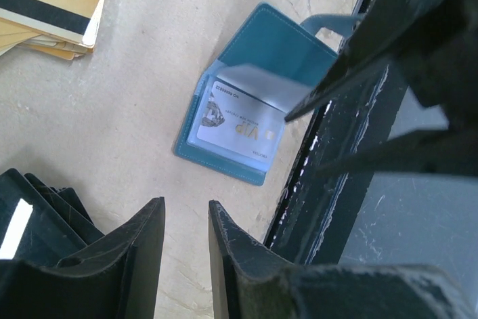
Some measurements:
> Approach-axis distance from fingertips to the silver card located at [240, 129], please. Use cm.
Approx. 12.3 cm.
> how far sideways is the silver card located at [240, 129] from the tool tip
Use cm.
Roughly 4.4 cm right for the silver card located at [240, 129].
